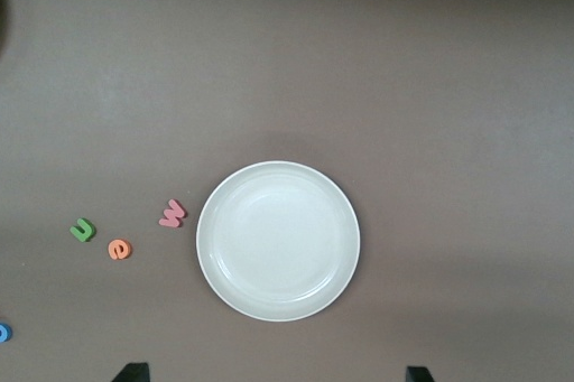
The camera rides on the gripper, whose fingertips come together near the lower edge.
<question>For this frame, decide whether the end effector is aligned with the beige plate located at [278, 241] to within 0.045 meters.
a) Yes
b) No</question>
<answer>a</answer>
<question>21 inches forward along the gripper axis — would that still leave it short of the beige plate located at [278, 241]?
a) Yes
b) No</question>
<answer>b</answer>
